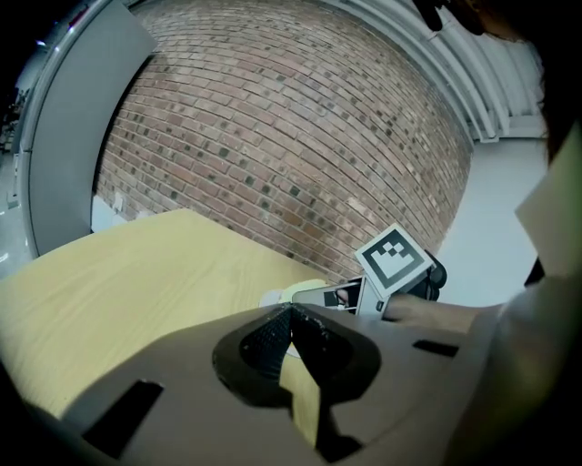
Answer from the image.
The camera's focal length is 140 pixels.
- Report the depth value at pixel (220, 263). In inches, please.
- 11.9 in, roughly.
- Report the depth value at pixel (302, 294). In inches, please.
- 8.4 in, roughly.
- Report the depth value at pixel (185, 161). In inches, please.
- 21.6 in, roughly.
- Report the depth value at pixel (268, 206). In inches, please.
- 26.0 in, roughly.
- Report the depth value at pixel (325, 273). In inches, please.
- 32.0 in, roughly.
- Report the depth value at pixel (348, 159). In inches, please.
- 24.8 in, roughly.
